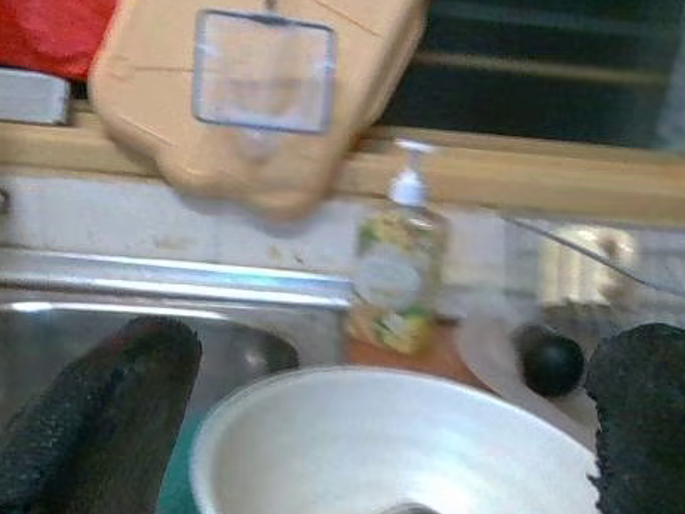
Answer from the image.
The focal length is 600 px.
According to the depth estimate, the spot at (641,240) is 63.1 centimetres from the camera.
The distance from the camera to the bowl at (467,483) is 26.9 centimetres.
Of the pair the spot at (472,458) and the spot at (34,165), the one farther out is the spot at (34,165).
